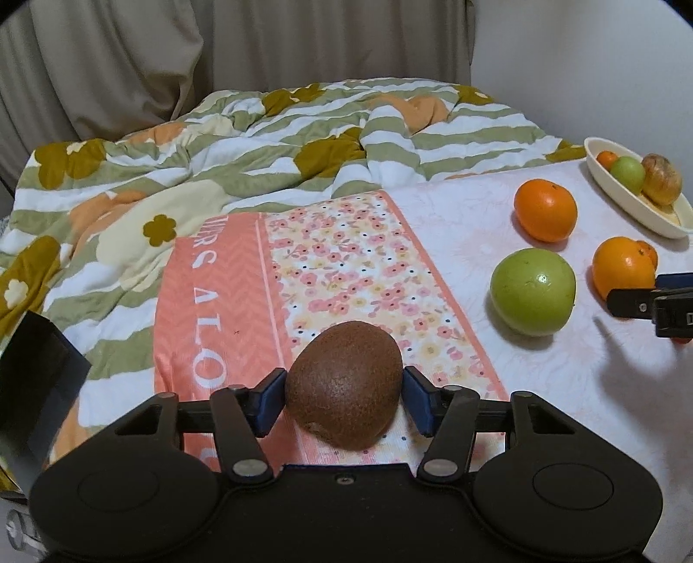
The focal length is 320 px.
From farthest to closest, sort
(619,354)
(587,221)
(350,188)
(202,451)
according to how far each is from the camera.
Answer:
1. (350,188)
2. (587,221)
3. (619,354)
4. (202,451)

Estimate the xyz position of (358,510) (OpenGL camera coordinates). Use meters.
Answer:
(0.002, -0.038, -0.050)

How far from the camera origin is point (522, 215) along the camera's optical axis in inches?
8.81

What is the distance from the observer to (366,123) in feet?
2.260

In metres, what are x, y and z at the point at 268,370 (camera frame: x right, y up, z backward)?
(-0.044, -0.039, -0.179)

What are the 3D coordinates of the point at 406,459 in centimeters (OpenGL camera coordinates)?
(3.1, -7.9, -14.7)

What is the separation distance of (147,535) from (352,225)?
0.781 feet

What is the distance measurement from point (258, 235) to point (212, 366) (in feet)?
0.371

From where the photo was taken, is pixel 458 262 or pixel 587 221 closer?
pixel 458 262

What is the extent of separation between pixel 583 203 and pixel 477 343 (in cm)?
23.6

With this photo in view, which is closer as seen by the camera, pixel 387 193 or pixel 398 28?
pixel 387 193

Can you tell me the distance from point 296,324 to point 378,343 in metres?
0.069

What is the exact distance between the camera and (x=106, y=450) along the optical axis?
2.18 inches

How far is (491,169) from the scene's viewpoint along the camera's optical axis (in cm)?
56.7

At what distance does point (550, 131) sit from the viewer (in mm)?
871

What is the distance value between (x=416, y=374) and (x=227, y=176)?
2.017 ft

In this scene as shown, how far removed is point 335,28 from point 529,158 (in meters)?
0.954

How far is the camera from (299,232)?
0.248 metres

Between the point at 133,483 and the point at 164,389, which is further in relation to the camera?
the point at 164,389

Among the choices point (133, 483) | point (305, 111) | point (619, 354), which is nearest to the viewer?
point (133, 483)

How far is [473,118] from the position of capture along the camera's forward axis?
778mm

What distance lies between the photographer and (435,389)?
11.3 cm

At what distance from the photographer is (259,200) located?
0.575 metres
